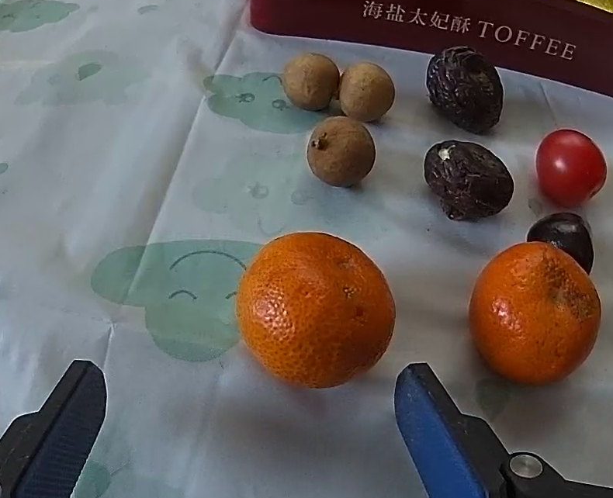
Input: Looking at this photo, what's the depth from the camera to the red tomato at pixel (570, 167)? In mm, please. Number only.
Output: 164
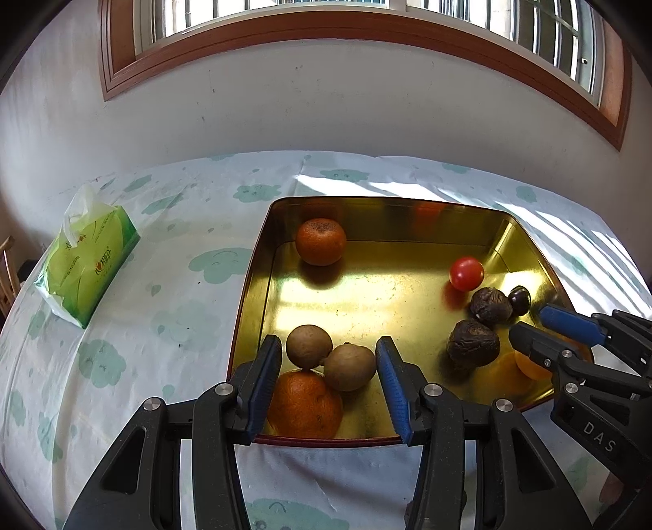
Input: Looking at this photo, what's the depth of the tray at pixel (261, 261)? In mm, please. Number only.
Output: 172
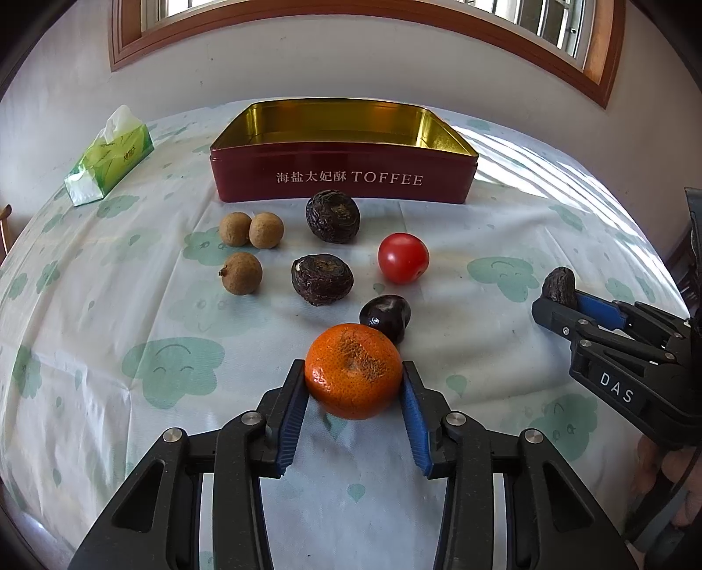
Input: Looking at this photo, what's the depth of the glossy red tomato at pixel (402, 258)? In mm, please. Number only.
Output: 150
